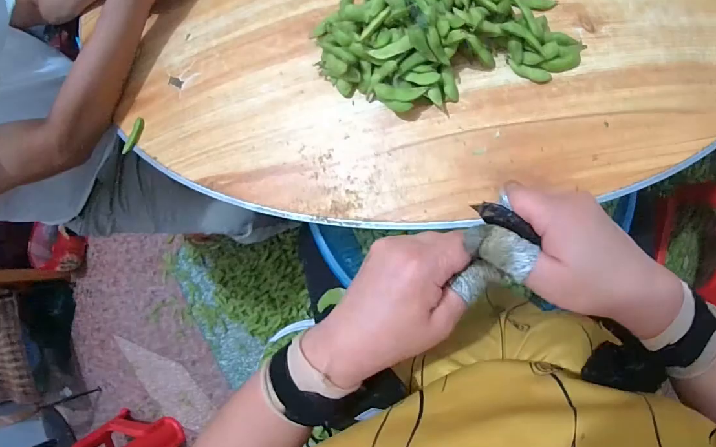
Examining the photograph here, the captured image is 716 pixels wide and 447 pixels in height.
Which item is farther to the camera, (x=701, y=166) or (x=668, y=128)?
(x=701, y=166)

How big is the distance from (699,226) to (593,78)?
101.8 cm

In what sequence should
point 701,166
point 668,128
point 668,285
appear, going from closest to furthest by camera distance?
point 668,285
point 668,128
point 701,166

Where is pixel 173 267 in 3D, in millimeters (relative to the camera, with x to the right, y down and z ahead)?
(-667, 155, 1324)

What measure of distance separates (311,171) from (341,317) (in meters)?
0.146

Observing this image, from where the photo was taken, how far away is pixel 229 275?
4.042ft

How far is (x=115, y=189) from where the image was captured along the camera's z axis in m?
0.635

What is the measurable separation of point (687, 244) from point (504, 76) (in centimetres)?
103.7

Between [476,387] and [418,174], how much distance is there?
173mm

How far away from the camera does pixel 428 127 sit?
32.2 cm

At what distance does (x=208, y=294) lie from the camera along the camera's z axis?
1.290 m

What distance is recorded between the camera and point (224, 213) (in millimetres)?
633

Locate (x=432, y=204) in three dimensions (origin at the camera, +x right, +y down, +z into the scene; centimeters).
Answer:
(6.1, -1.5, 31.9)

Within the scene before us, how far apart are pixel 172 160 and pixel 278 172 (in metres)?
0.136

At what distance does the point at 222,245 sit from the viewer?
4.124 feet

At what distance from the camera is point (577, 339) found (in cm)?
29.3

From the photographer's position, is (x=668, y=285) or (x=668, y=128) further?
(x=668, y=128)

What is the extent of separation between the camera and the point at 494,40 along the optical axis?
30.1 cm

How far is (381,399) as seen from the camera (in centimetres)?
27.4

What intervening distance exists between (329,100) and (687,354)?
0.354 m

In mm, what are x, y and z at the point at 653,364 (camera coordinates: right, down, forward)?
(195, 95, 199)

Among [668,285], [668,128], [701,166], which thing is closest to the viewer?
[668,285]
